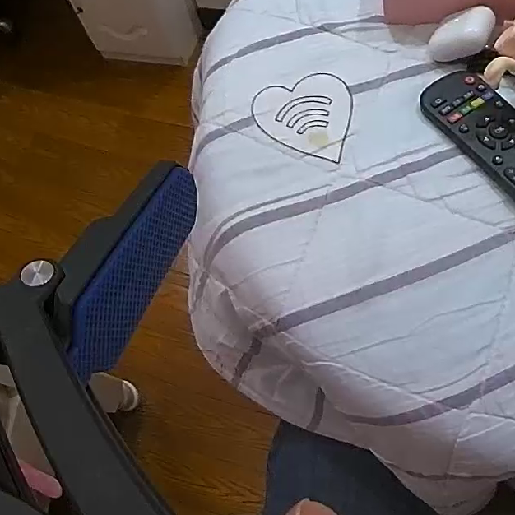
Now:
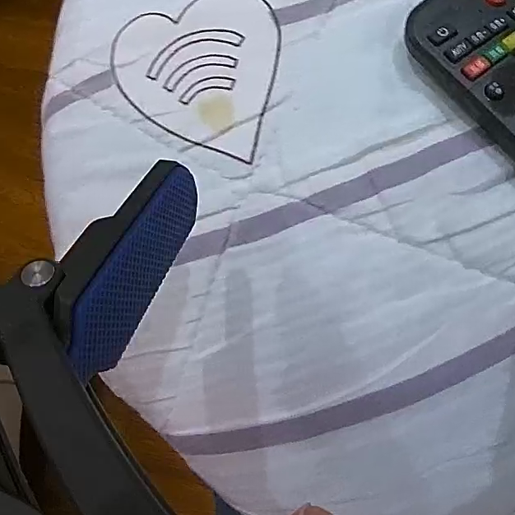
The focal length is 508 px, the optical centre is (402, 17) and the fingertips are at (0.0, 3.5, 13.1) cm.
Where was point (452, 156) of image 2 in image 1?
[445, 159]
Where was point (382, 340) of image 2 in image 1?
[403, 248]
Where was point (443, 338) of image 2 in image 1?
[436, 248]
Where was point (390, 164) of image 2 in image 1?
[412, 162]
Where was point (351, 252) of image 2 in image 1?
[391, 205]
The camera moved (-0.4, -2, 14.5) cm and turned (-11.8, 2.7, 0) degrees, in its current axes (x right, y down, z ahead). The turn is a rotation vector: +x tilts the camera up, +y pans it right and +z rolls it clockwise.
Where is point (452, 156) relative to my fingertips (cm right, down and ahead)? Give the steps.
Same point in image 1: (445, 159)
Lens distortion: small
With the camera's turn undone = (445, 159) rotated by (11.8, -2.7, 0) degrees = (420, 51)
Shift in y = 51 − 156 = -105 px
Pixels from centre = 51 − 17 = 34 px
Depth = (focal length × move down − pixels from centre × move ahead) ÷ shift = (508 × (-2) − 34 × 14.5) ÷ (-105) = (-1016 − 493) ÷ (-105) = -1509 ÷ (-105) = 14.4 cm
Right of the camera ≈ 1.5 cm
Down from the camera ≈ 4.1 cm
From the fingertips = (right, down, depth) − fingertips = (1.5, 4.1, 14.4) − (0.0, 3.5, 13.1) = (1.5, 0.6, 1.3) cm
Would the fingertips close on that exact spot? maybe
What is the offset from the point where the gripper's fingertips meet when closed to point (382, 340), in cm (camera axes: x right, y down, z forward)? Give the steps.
Same point in image 1: (403, 248)
Lens distortion: too large to triangulate
Estimated depth ≈ 11.7 cm
Right of the camera ≈ -0.5 cm
Down from the camera ≈ 8.7 cm
From the fingertips = (right, down, depth) − fingertips = (-0.5, 8.7, 11.7) − (0.0, 3.5, 13.1) = (-0.5, 5.2, -1.4) cm
Would the fingertips close on that exact spot? no
